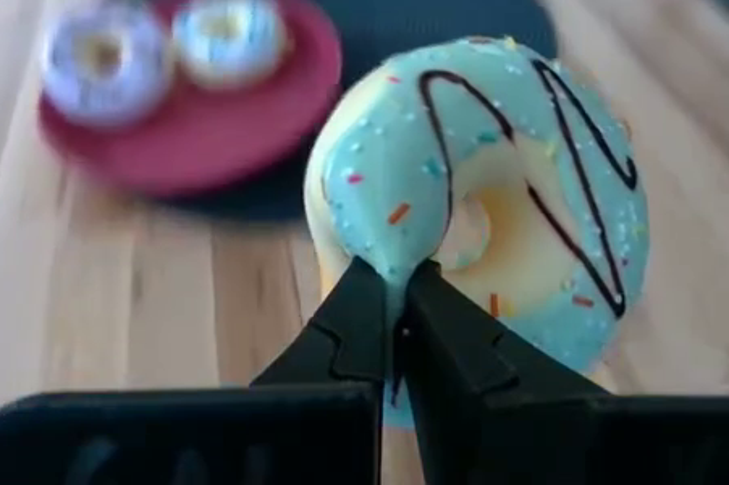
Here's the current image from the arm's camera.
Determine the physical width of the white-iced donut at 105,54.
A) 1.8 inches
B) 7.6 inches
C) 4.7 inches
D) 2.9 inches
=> D)
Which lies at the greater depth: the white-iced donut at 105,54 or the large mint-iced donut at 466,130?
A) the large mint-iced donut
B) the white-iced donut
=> B)
